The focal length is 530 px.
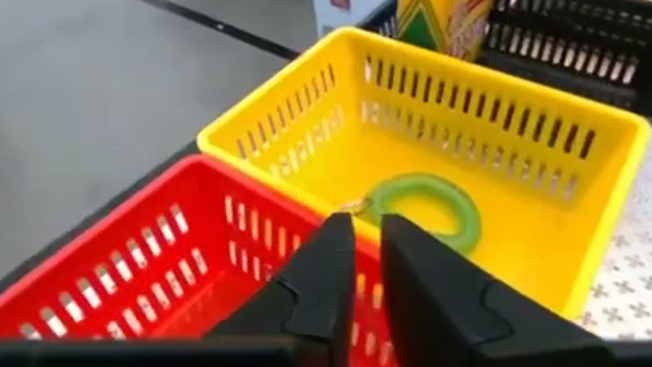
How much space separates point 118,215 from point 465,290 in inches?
5.87

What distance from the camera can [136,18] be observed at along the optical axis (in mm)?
2439

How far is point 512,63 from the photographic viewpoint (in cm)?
33.4

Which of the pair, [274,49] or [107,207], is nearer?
[107,207]

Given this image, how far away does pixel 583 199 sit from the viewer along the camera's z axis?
234mm

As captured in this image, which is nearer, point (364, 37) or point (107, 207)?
point (364, 37)

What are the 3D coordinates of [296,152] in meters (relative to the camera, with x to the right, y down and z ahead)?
(-0.015, -0.016, 0.266)

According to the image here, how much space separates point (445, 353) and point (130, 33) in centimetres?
255.0

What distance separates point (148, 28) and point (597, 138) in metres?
2.44

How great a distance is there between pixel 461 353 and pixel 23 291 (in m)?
0.16

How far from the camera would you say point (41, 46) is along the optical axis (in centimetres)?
230.8

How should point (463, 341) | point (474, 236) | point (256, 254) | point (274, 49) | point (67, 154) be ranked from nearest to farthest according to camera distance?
point (463, 341) < point (256, 254) < point (474, 236) < point (67, 154) < point (274, 49)

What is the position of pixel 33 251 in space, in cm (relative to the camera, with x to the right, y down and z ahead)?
(-83.6, 19.3, 149.3)

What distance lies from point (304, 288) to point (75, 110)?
2.13 meters

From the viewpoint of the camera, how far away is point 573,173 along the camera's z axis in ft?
0.78

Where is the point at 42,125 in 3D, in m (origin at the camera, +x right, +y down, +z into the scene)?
(-1.046, -0.216, 1.906)

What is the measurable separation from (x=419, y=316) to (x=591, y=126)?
0.18 m

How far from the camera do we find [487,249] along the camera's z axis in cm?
23.9

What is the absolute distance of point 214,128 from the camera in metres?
0.22

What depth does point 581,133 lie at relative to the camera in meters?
0.23

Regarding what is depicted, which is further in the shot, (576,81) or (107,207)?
(107,207)

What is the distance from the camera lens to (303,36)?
2211 millimetres

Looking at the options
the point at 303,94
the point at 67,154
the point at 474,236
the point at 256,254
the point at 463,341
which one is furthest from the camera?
the point at 67,154
